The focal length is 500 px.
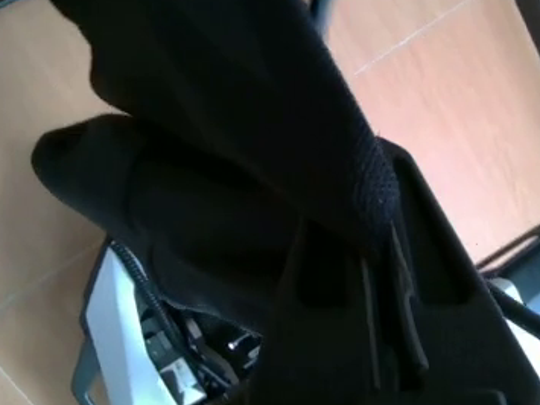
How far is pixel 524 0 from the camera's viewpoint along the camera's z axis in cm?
139.5

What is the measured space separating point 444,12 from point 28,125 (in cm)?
110.6

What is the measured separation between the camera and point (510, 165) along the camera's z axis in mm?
1451

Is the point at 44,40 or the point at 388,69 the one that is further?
the point at 388,69

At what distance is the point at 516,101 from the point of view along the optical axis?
4.750 feet

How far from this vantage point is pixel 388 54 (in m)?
1.316

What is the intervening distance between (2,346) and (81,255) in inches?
9.42

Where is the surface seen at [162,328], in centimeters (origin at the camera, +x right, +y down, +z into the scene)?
(-19.9, 23.5, 97.8)

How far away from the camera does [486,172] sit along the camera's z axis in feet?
4.681

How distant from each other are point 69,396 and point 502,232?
1.226 metres

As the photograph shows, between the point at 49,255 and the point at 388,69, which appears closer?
the point at 49,255

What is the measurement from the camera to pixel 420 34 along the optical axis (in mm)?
1339

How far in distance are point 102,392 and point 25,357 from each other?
0.267m

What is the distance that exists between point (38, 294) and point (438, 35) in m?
1.204

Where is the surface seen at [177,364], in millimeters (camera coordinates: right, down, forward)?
(-175, 310, 998)

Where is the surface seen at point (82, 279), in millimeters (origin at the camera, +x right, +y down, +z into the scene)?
(-409, 168, 1163)

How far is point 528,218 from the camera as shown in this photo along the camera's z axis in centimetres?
147.7

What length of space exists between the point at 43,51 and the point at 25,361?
664 mm

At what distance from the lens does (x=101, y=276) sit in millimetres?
913

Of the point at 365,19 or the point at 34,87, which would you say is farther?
the point at 365,19

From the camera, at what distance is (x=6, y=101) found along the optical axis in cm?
109.4
